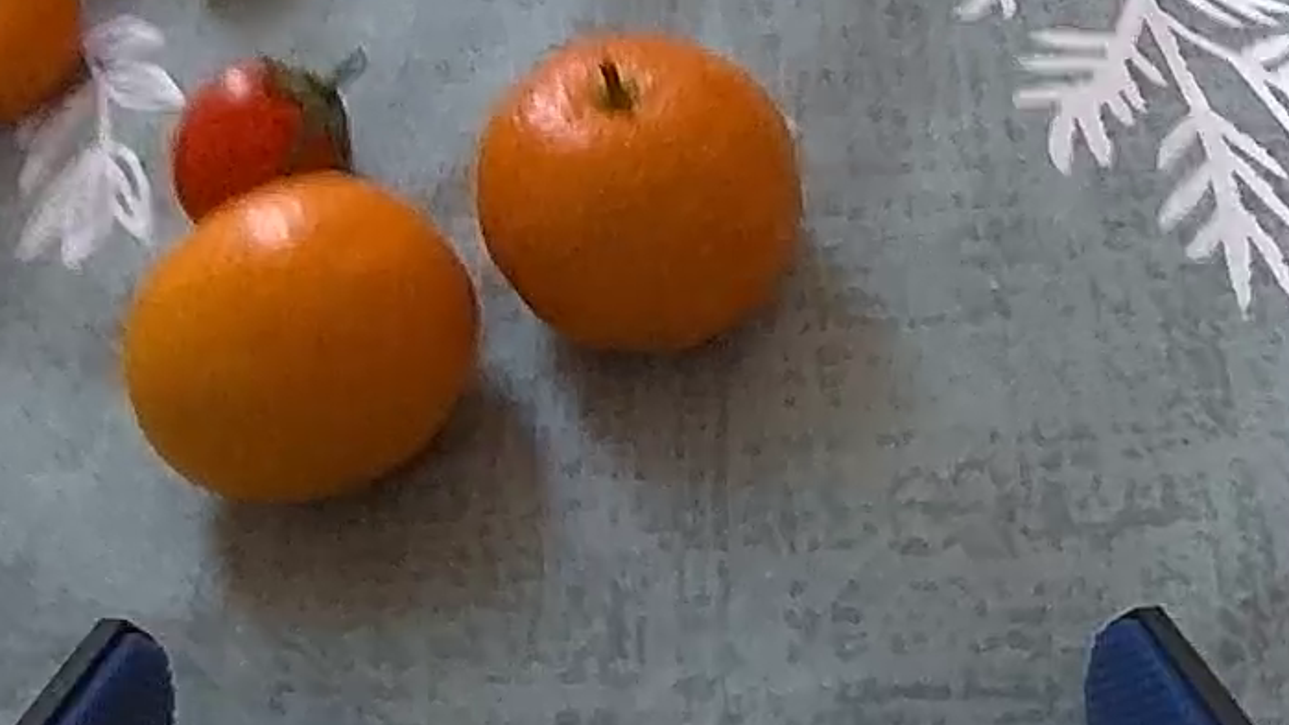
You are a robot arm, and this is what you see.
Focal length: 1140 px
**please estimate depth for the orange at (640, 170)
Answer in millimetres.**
~128 millimetres

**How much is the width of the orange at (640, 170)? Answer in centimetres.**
~3.9 centimetres

